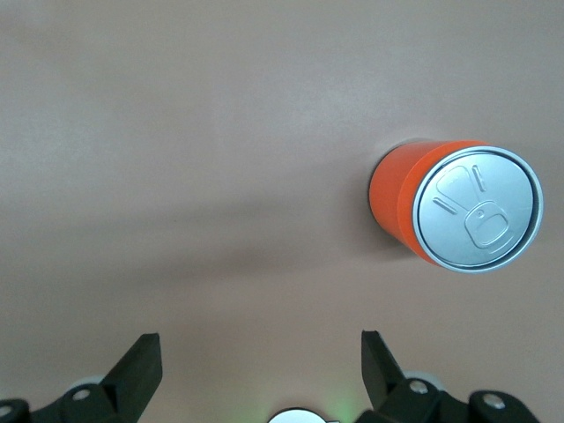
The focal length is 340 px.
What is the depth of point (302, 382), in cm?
70.4
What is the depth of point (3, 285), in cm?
66.6
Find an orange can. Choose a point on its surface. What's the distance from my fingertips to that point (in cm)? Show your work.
Where the fingertips would meet: pixel (261, 337), depth ≈ 16.4 cm
Orange can: pixel (461, 202), depth ≈ 42.4 cm
Forward = object depth - fingertip depth = 42.4 - 16.4 = 26.0 cm
Right of the fingertips ≈ 23.2 cm
Down from the fingertips ≈ -7.3 cm
Distance = sqrt(forward^2 + right^2 + down^2) = sqrt(26.0^2 + 23.2^2 + (-7.3)^2) = 35.6 cm
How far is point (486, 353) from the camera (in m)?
0.689
